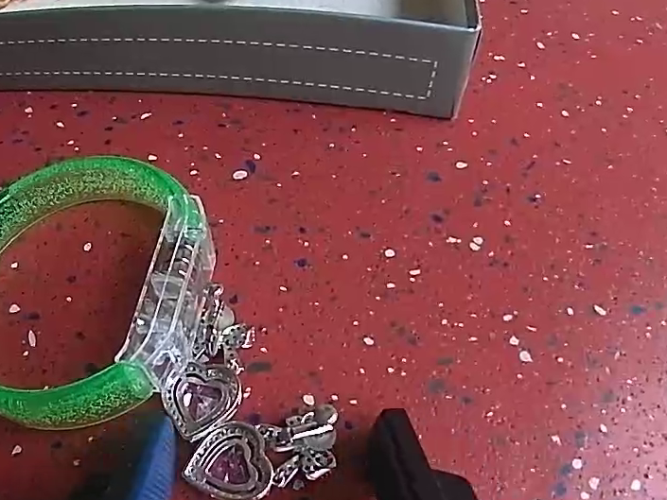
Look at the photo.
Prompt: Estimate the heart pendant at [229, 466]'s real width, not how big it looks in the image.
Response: about 1.8 cm

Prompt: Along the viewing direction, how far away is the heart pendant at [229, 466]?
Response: about 12.2 cm

